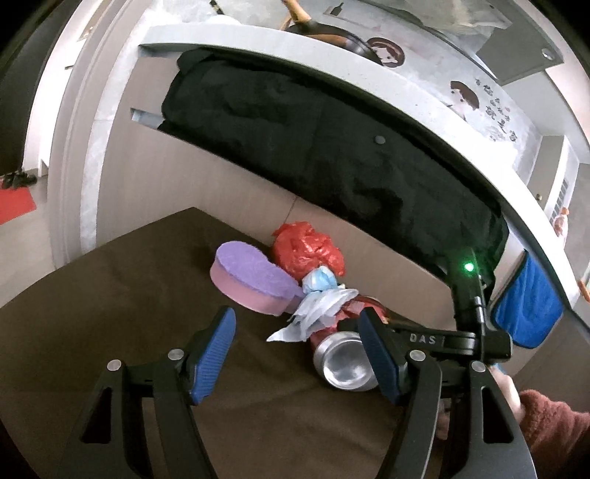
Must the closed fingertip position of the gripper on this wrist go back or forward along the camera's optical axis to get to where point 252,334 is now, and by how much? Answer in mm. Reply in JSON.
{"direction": "forward", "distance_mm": 70}

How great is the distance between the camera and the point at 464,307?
0.498 feet

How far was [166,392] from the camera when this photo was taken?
52 millimetres

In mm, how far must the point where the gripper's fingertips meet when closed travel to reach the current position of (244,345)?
88

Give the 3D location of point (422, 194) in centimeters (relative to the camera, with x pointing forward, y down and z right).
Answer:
(28.9, -8.0, 18.5)

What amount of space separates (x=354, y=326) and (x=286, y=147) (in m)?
0.250

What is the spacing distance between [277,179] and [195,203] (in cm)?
16.1

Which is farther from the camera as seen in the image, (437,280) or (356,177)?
(437,280)

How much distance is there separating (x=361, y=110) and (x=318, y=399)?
1.170ft

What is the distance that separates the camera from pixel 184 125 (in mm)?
320

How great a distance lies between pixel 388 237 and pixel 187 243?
28.7 cm

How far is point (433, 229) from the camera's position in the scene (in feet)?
0.998

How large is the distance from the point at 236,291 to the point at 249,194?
18.6 cm

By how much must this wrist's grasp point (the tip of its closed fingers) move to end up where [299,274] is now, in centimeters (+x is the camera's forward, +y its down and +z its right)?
(14.0, -0.5, 0.4)

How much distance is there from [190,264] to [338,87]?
1.035ft

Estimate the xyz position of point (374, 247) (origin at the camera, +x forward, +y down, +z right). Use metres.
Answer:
(0.344, -0.003, 0.124)

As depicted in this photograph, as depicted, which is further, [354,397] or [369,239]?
[369,239]

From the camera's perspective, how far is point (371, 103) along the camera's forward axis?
267 mm

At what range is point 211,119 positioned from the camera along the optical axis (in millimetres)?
306

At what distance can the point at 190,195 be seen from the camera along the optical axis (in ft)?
1.226

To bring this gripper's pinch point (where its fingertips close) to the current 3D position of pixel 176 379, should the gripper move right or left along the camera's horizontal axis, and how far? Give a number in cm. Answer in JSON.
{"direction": "left", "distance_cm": 4.0}

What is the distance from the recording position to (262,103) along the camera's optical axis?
0.938 feet

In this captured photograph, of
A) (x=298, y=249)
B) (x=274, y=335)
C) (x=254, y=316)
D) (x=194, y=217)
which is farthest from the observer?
(x=194, y=217)

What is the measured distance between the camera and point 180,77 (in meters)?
0.283

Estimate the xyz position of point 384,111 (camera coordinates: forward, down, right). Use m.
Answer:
(0.268, -0.201, 0.128)

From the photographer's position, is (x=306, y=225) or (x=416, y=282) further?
(x=416, y=282)

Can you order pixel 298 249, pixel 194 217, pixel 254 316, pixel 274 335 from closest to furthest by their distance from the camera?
pixel 274 335 < pixel 254 316 < pixel 298 249 < pixel 194 217
